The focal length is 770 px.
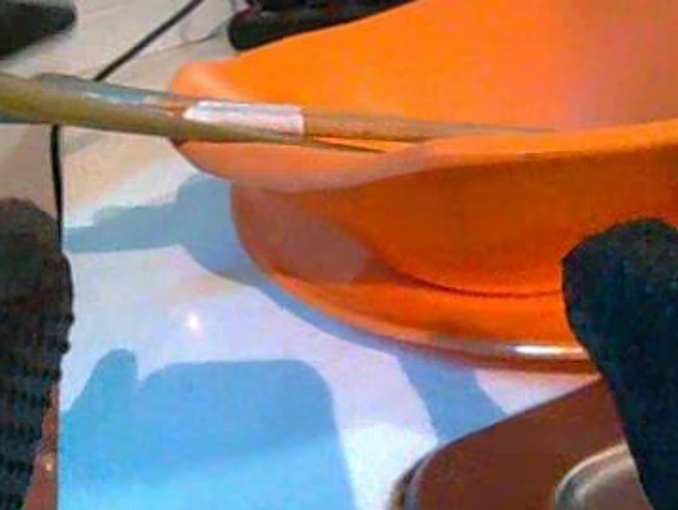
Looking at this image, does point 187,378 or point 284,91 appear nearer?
point 187,378

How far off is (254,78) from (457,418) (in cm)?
14.0

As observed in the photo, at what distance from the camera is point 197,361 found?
0.222m

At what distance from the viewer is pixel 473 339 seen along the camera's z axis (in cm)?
18.8

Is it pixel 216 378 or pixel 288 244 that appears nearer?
pixel 216 378

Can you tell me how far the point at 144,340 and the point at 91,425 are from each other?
1.54 inches

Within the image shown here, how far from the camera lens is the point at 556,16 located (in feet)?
0.888

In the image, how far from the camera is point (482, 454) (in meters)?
0.158

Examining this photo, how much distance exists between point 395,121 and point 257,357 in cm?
7.7

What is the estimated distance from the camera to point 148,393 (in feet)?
0.702

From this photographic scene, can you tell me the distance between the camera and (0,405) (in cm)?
7.4

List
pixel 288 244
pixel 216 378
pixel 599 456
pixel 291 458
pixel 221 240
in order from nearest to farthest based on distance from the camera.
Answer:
pixel 599 456 → pixel 291 458 → pixel 216 378 → pixel 288 244 → pixel 221 240

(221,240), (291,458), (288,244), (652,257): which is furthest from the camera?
(221,240)

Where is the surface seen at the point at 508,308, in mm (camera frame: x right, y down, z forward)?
(42, 13, 193)

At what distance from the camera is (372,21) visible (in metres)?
0.283

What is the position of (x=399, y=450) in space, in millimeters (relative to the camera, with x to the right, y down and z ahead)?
(13, 43, 171)

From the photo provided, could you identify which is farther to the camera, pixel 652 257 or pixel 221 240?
pixel 221 240

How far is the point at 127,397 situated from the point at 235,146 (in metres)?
0.082

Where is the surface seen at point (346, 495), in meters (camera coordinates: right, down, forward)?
(0.001, 0.050, 0.163)

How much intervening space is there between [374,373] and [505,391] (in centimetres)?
3.4

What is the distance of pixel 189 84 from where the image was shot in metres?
0.243

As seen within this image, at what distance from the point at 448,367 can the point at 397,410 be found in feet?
0.062

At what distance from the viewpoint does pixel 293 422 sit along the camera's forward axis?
188 millimetres
